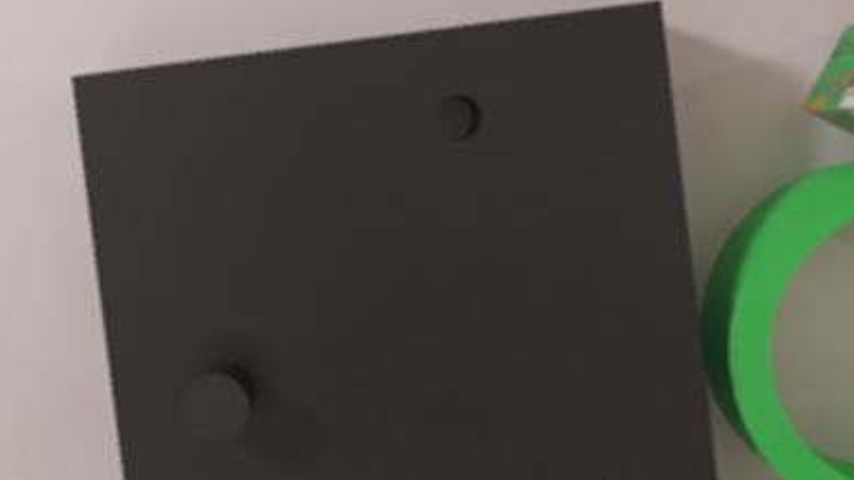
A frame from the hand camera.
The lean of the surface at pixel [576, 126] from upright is 90°.
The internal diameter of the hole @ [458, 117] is 0.5 in.
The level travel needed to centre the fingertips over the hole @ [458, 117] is 2.7 in.
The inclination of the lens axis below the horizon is 83°.
